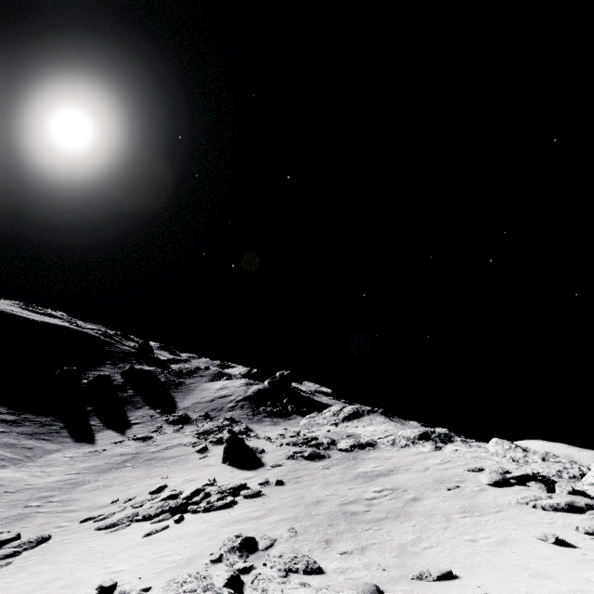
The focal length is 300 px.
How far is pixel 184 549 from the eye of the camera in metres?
10.1

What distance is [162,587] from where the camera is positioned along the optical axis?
730cm

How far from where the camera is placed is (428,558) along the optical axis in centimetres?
855

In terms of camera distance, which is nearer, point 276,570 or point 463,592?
point 463,592

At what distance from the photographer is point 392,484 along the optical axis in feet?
50.2

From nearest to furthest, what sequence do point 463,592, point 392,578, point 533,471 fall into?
point 463,592 < point 392,578 < point 533,471

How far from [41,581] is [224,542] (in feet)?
18.9

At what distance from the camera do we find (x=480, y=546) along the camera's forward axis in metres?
8.96

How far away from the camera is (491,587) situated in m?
6.74

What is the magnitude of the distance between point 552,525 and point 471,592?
5.75m

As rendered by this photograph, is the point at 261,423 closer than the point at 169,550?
No

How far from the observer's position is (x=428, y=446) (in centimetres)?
2198

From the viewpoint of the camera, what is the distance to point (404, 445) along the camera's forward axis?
2336cm

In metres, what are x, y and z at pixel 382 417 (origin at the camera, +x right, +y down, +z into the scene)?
(9.53, 13.34, 32.97)

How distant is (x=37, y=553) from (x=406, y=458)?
19517 millimetres

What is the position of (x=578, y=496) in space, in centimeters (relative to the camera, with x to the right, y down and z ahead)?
(1150, 813, 1212)

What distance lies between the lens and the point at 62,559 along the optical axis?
10.9 meters

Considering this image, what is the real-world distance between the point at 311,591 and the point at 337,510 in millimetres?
6590

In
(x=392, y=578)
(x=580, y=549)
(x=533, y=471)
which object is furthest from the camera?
(x=533, y=471)

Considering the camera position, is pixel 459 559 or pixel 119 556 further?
pixel 119 556

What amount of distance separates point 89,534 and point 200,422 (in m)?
21.1

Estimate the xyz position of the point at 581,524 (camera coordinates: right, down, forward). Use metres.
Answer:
(9.35, 7.49, 9.76)

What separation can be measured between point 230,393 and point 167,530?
101 ft
